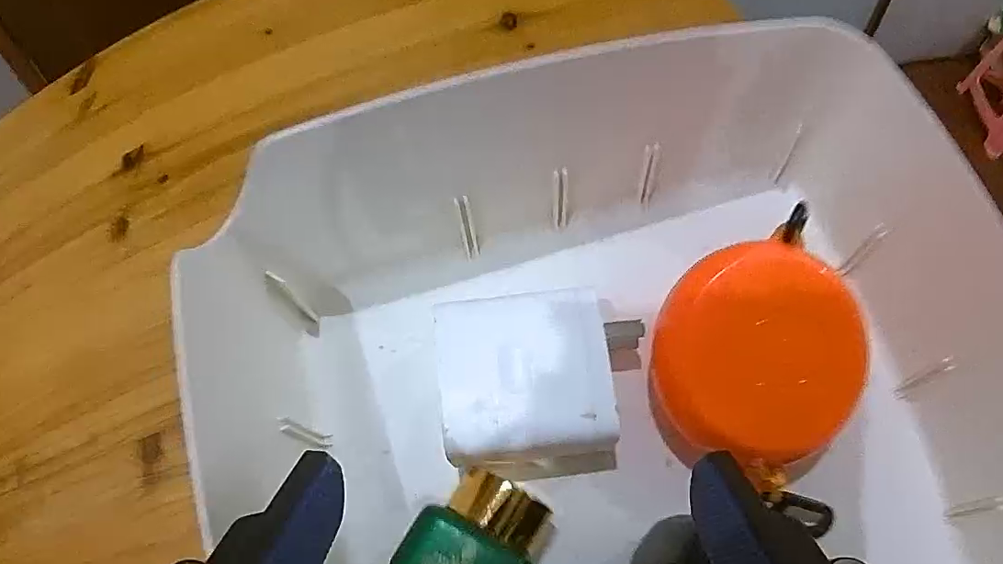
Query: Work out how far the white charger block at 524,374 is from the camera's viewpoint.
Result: 17.4 cm
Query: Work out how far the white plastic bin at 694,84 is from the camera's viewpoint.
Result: 17.7 cm
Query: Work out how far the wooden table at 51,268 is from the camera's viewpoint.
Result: 24.0 cm
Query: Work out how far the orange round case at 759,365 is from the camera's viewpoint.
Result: 16.1 cm
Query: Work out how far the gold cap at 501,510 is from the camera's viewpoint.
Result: 15.6 cm
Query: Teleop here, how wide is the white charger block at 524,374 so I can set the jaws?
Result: 5.4 cm
